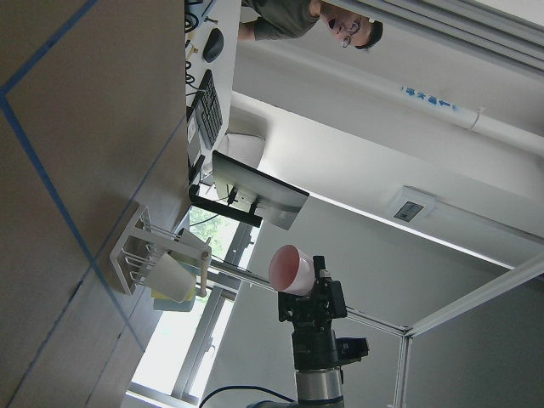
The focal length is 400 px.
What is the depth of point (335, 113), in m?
2.550
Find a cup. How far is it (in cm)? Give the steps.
Pixel: (291, 275)
Edges: (287, 293), (296, 249)
Apparent span = √((296 - 287)² + (293 - 249)²) = 45 px
Real span ≈ 8.6 cm
Distance = focal length × real span / apparent span = 400 × 8.6 / 45 = 76.4 cm
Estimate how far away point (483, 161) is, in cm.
247.9
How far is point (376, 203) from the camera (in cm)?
299.6
